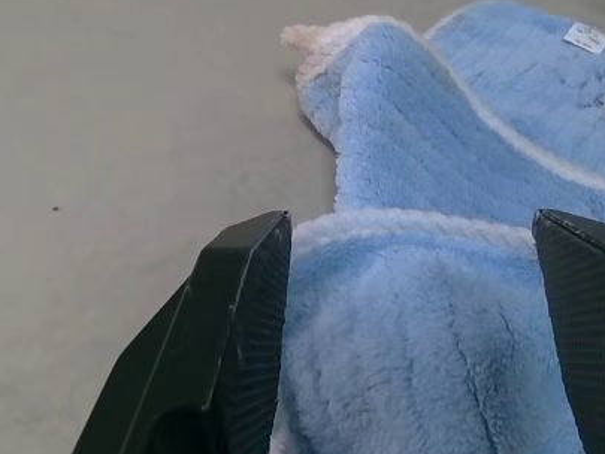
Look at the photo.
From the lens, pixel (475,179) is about 20.5 centimeters away.
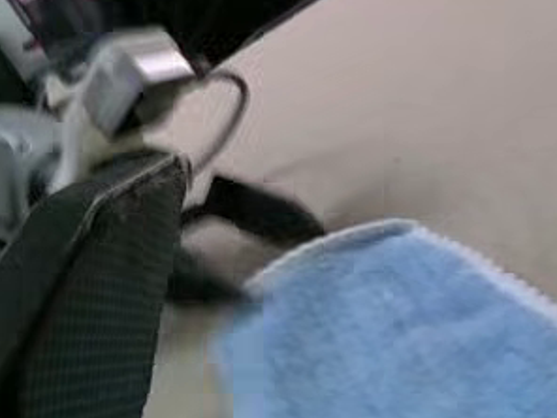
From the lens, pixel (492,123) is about 36.1 centimeters away.
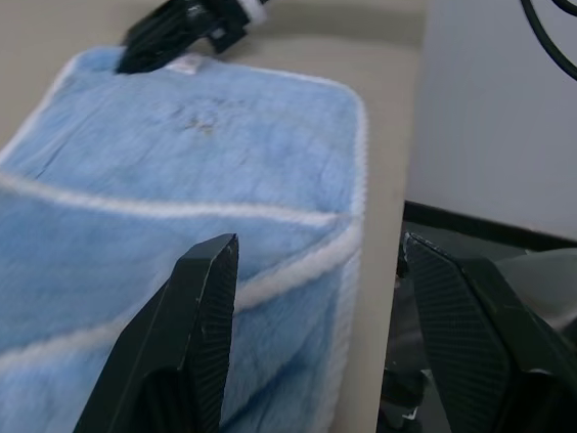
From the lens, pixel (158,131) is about 24.5 centimeters away.
